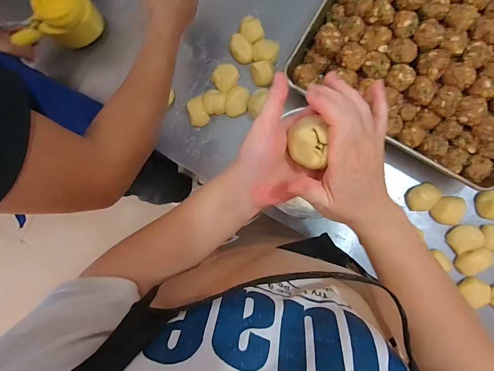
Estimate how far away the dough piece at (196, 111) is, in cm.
62.2
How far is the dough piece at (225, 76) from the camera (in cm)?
61.9
